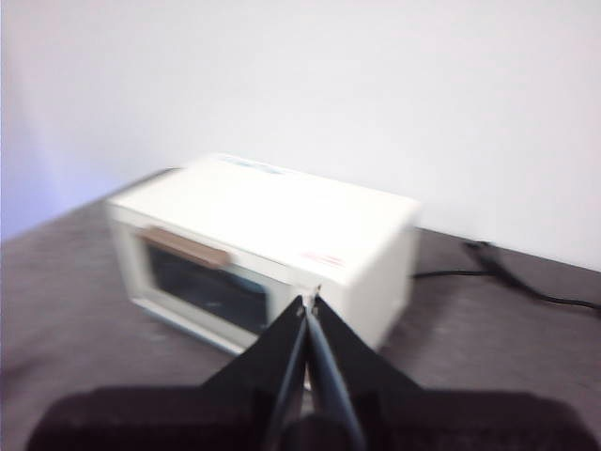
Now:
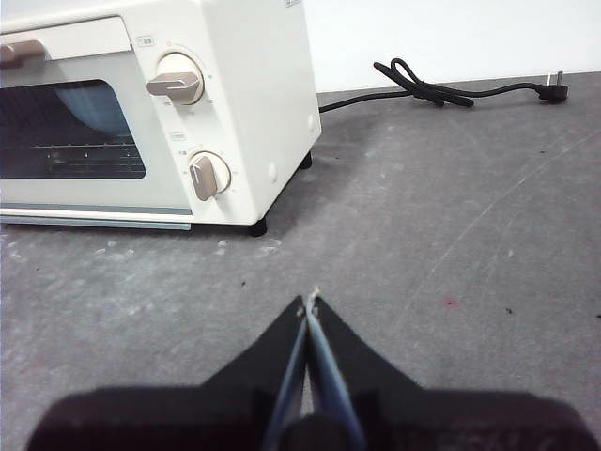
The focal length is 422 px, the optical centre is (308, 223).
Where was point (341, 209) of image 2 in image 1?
hidden
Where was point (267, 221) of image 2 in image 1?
hidden
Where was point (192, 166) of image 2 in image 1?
hidden
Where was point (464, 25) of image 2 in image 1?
[554, 221]
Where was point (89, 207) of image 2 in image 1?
[222, 335]
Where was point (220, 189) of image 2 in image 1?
hidden
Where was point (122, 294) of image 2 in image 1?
hidden
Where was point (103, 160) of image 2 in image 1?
[245, 318]
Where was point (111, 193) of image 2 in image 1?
[242, 336]
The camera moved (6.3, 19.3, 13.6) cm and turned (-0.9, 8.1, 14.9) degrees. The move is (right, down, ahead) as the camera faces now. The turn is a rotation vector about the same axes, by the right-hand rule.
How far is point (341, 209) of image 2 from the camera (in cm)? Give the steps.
Match in image 1: hidden, so can't triangulate
Estimated depth ≈ 41.8 cm
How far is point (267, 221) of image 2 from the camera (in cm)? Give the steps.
Match in image 1: hidden, so can't triangulate
Estimated depth ≈ 42.2 cm
